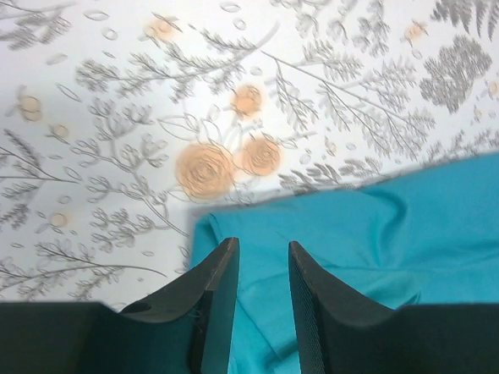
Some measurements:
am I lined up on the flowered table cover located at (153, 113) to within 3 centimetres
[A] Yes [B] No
[B] No
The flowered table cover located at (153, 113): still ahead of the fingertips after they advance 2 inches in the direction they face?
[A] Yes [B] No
[A] Yes
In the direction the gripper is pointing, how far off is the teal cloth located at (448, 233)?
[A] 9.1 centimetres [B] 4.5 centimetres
[A] 9.1 centimetres
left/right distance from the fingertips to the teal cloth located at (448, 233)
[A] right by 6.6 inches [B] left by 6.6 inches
[A] right by 6.6 inches
